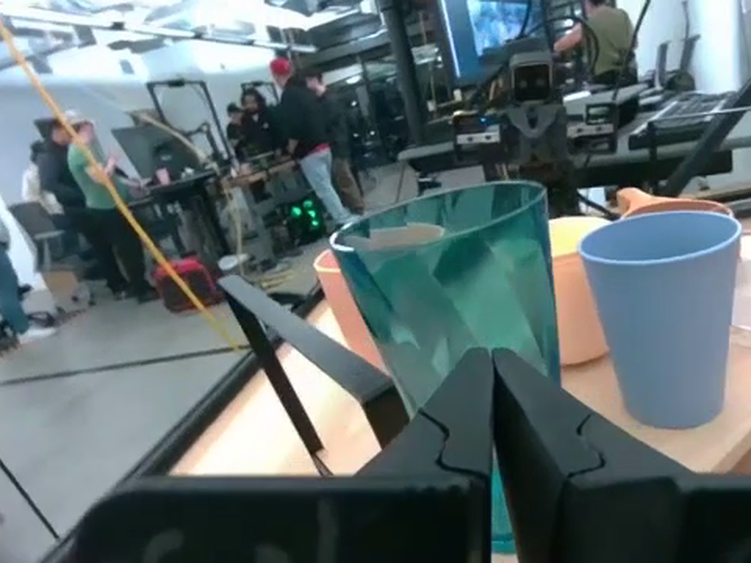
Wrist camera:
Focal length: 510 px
- If a hand at the photo's centre reaches for the orange-lined cup at (578,322), does it go right or left?
- right
- If you were aiming the camera, would you swing it right or left to put the blue cup at (676,322) dead centre?
- right
- Suppose the arm on whichever side of the frame is closer handles the blue cup at (676,322). Is that the right-side arm?
- yes
